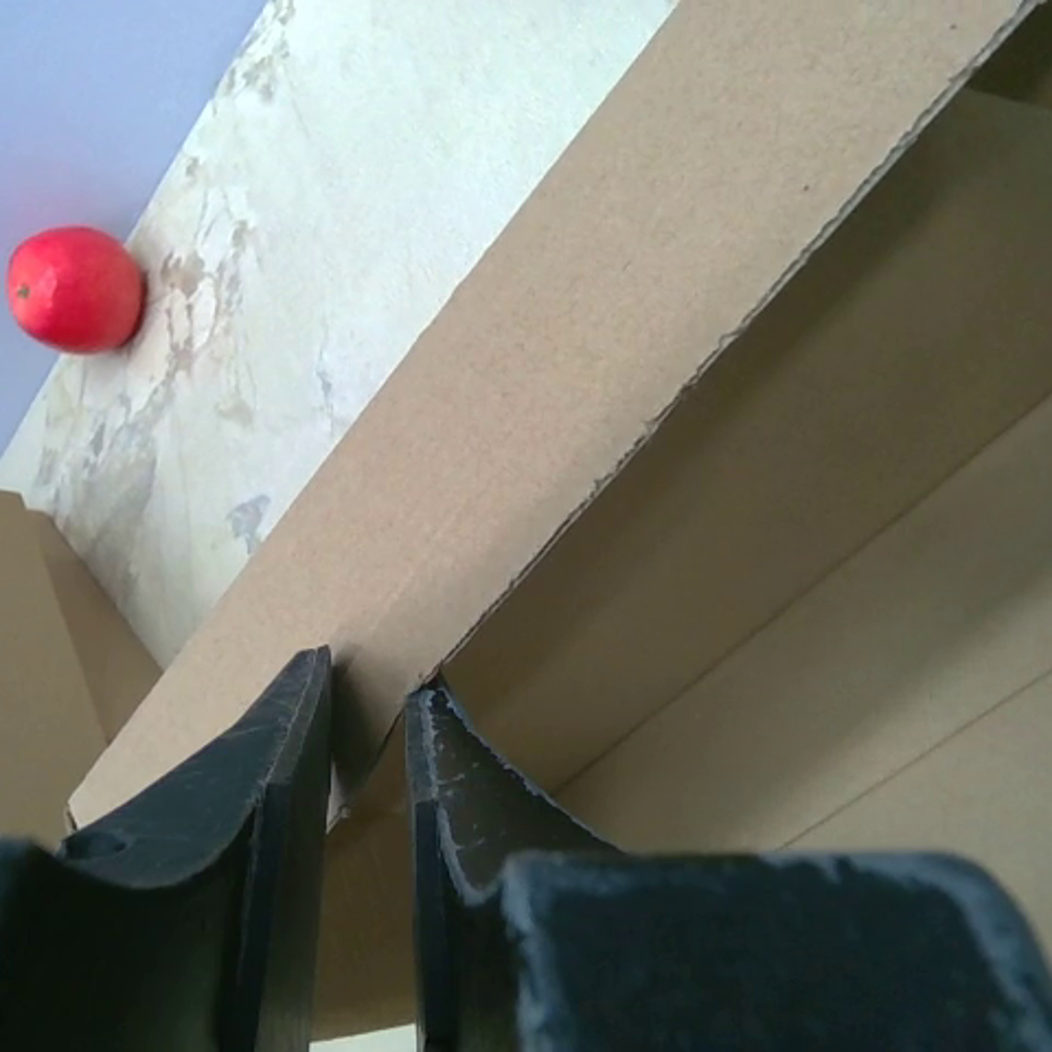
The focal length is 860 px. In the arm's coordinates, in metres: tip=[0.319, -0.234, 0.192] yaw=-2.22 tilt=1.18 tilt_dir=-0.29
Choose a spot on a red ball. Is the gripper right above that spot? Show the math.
Red ball: pixel (75, 286)
Spot straight below the gripper: (731, 692)
Offset right in the image ≈ -0.345 m
Offset up in the image ≈ 0.238 m
Image right, in the arm's axes = (cos(yaw), sin(yaw)) = (cos(-2.22), sin(-2.22)) = (-0.605, -0.797)
Image up, in the arm's axes = (-sin(yaw), cos(yaw)) = (0.797, -0.605)
Move = offset right × image right + offset up × image up = -0.345 × (-0.605, -0.797) + 0.238 × (0.797, -0.605) = (0.398, 0.131) m
New position = tip + move = (0.319, -0.234) + (0.398, 0.131) = (0.717, -0.103) m
Distance to move = √(0.398² + 0.131²) = 0.419 m
Lined up (within 0.02 m)? 0.419 ≥ 0.02, so no
